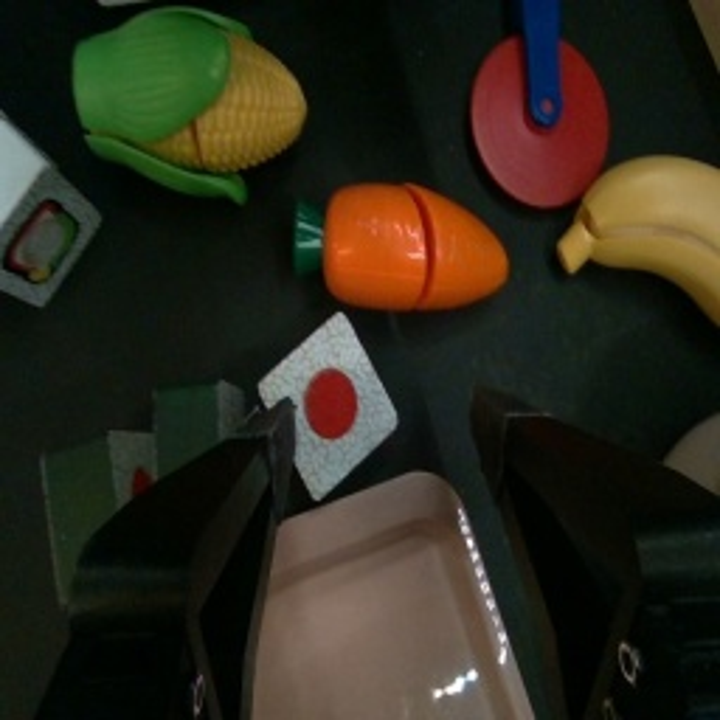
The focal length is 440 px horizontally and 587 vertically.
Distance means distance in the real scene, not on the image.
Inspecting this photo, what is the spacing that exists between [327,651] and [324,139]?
15.7cm

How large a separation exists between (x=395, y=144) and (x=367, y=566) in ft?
0.440

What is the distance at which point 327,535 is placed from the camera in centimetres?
15.6

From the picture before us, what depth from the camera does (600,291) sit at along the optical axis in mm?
193

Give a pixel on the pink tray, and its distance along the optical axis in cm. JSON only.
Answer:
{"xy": [392, 625], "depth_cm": 16.4}

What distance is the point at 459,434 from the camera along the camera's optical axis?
7.04 inches

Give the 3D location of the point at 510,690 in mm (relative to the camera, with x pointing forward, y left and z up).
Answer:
(153, -52, -87)

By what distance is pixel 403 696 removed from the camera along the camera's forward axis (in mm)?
161

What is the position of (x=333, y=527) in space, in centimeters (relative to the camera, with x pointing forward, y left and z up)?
(15.6, 1.0, -4.5)

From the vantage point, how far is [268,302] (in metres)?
0.182

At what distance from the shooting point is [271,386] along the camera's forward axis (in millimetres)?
149

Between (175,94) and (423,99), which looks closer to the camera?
(175,94)

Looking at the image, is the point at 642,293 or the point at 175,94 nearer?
the point at 175,94

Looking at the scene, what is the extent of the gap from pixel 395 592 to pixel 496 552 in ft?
0.138

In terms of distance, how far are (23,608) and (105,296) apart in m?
0.091

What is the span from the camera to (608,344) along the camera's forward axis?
7.46 inches

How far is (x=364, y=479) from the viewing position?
0.173 metres
